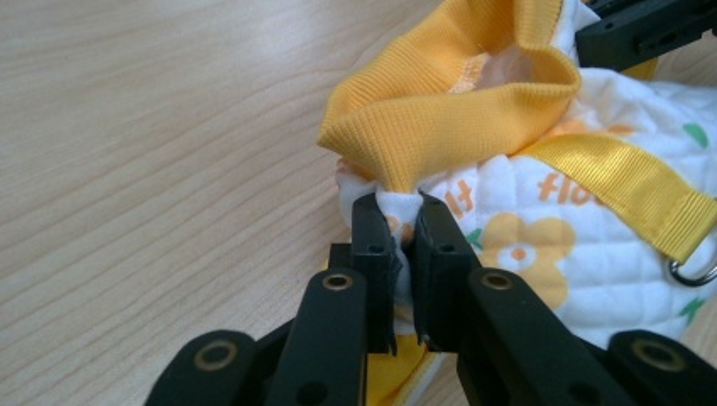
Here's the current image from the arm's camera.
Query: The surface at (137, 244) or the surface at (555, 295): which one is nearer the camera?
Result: The surface at (555, 295)
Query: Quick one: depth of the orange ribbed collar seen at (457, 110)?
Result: About 9.0 cm
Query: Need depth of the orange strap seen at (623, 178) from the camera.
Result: About 8.3 cm
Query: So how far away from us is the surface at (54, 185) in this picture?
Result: About 14.6 cm
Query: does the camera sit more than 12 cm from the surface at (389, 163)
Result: Nope
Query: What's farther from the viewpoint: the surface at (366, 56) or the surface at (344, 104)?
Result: The surface at (366, 56)
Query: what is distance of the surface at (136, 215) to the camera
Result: About 14.3 cm
